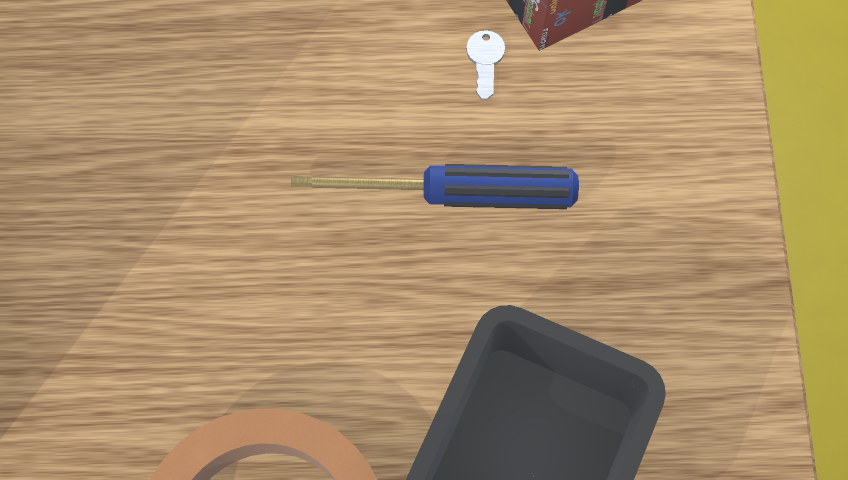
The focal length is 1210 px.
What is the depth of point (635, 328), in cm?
55.9
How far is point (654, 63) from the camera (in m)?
0.606
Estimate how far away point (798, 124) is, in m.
1.397
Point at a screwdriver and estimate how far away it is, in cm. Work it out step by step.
Position in the image: (474, 185)
Endpoints: (291, 181), (578, 188)
Apparent span = √((578 - 291)² + (188 - 181)²) = 287 px
Real span ≈ 13.5 cm
Distance = focal length · real span / apparent span = 1210 · 13.5 / 287 = 56.9 cm
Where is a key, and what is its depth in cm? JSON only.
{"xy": [485, 59], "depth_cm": 60.4}
